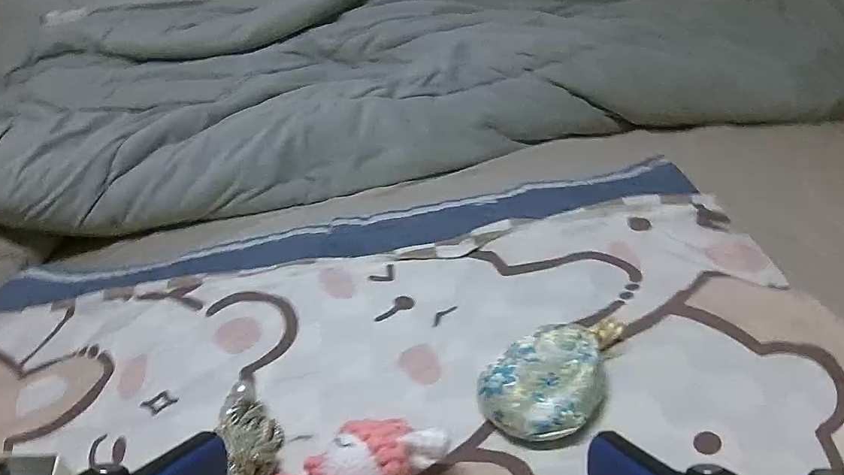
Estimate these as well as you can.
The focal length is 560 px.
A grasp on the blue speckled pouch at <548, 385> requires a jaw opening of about 9 cm.
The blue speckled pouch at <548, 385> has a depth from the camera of 36 cm.
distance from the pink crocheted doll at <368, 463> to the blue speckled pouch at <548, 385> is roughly 13 cm
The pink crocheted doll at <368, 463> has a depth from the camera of 32 cm.
